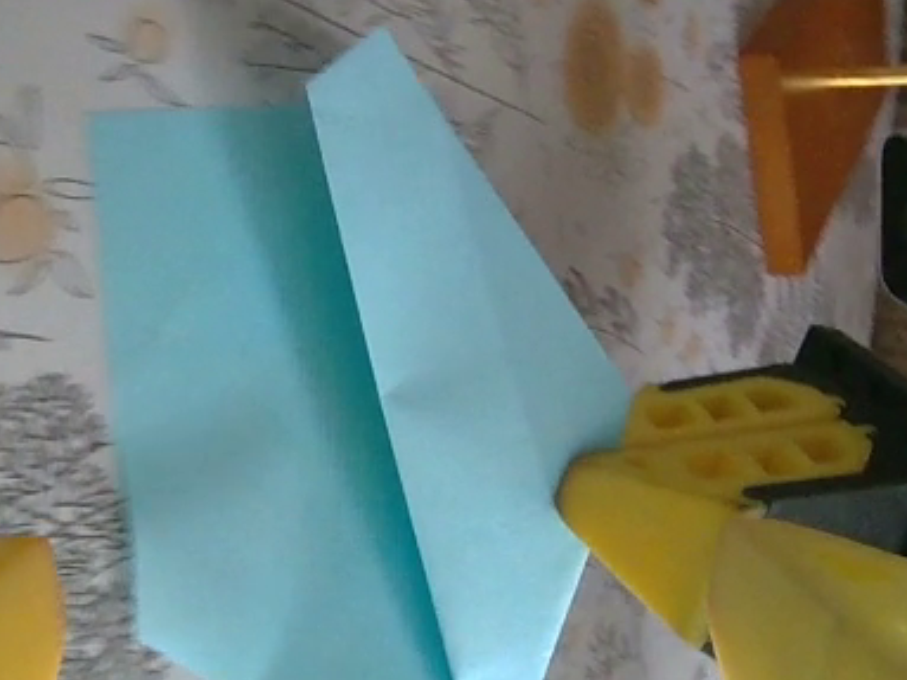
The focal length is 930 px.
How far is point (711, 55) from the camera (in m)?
0.389
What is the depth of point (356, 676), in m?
0.220
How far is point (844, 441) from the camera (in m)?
0.190
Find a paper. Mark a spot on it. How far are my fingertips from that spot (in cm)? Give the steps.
Where the fingertips would meet: pixel (385, 573), depth ≈ 9.4 cm
Paper: pixel (410, 389), depth ≈ 18.9 cm
Forward = object depth − fingertip depth = 18.9 − 9.4 = 9.5 cm
Right of the fingertips ≈ 0.7 cm
Down from the fingertips ≈ -0.3 cm
Straight-line distance = √(forward² + right² + down²) = √(9.5² + 0.7² + (-0.3)²) = 9.5 cm
